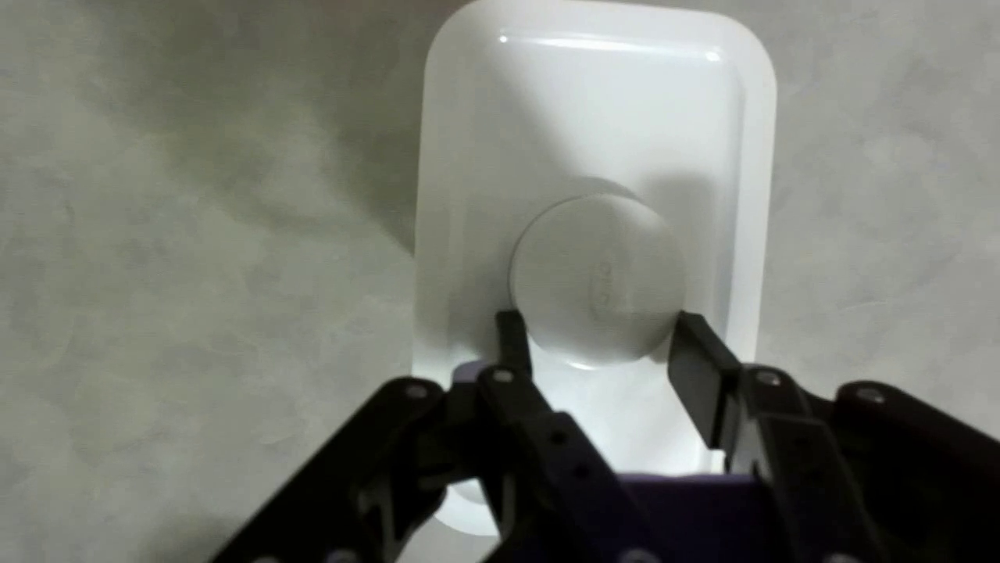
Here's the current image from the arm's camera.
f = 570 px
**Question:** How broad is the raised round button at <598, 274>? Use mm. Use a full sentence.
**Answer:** The width of the raised round button at <598, 274> is 51 millimetres.

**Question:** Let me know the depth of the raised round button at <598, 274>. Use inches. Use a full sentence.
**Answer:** Looking through the camera, the raised round button at <598, 274> is about 6.5 inches away.

